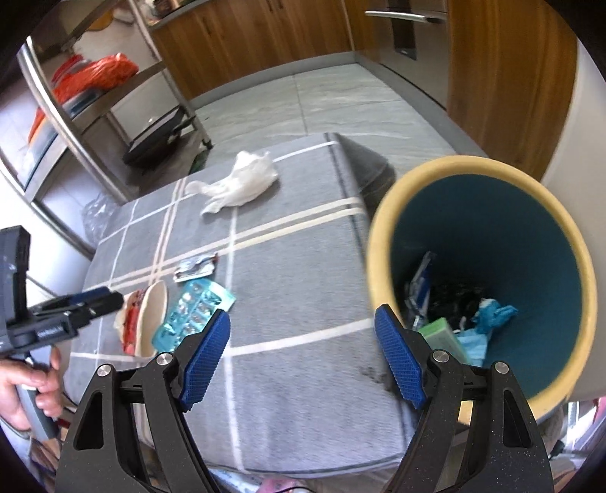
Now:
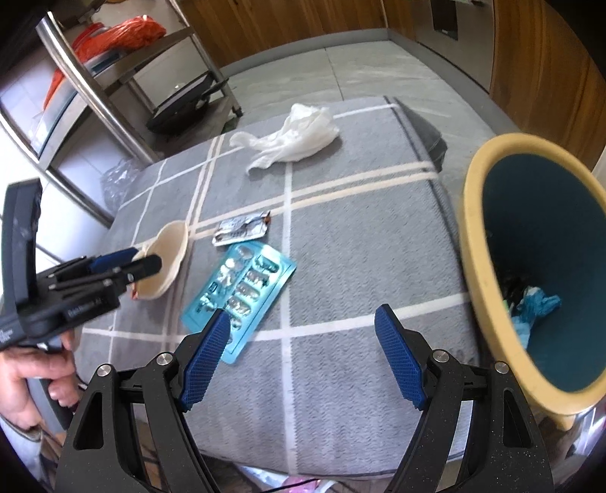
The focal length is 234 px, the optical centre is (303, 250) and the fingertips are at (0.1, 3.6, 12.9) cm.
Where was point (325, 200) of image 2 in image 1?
[261, 241]
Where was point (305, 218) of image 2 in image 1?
[244, 257]
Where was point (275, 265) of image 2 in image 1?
[219, 298]
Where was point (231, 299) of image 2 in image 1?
[187, 325]
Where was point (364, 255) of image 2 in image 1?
[288, 288]
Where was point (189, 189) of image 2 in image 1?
[157, 229]
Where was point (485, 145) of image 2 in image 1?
[406, 176]
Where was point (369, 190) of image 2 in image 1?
[298, 230]
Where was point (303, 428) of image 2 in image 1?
[243, 429]
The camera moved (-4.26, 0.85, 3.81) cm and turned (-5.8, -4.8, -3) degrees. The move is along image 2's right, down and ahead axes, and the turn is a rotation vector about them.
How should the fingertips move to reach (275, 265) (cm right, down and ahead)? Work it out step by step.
Match in image 1: (219, 298)
Lens distortion: too large to triangulate
Estimated depth ≈ 18.1 cm
Right of the camera = (x − centre x) × depth ÷ focal length = (275 − 303) × 18.1 ÷ 234 = -2.2 cm
Down from the camera = (y − centre y) × depth ÷ focal length = (265 − 250) × 18.1 ÷ 234 = 1.2 cm
Offset = (right, down, depth) − fingertips = (-2.2, 1.2, 18.1) − (0.1, 3.6, 12.9) = (-2.3, -2.4, 5.2) cm
Is that point where the fingertips would close? no
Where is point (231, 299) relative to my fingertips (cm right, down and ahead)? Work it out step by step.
Match in image 1: (187, 325)
Lens distortion: too large to triangulate
Estimated depth ≈ 17.4 cm
Right of the camera ≈ -5.6 cm
Down from the camera ≈ 3.8 cm
Offset = (right, down, depth) − fingertips = (-5.6, 3.8, 17.4) − (0.1, 3.6, 12.9) = (-5.7, 0.2, 4.5) cm
Is that point where the fingertips would close? no
